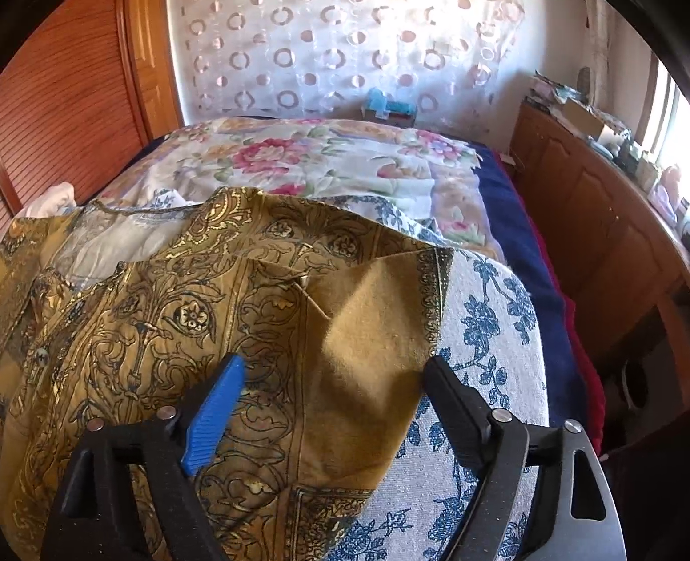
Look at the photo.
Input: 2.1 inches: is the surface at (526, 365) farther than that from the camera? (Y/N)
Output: Y
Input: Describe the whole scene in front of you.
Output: You are facing a bed in a bedroom, with a golden-brown patterned garment laid over white fabric with blue flowers, and a pink-flowered cover further back. Wooden cabinets with assorted items on top stand along the right side near a window, and a reddish-brown wooden panel is on the left. At the back hangs a pale curtain decorated with circles, and your black gripper fingers are in the foreground.
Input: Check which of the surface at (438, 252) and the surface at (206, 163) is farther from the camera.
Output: The surface at (206, 163)
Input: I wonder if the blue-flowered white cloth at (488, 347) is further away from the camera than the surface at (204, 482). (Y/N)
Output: Y
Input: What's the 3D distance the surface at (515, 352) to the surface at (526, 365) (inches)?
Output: 0.4 inches
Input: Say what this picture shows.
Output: A patterned golden-brown garment lies spread out on a bed, with the two black fingers of a gripper in front of it.
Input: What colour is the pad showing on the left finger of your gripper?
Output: The pad on the left finger is blue.
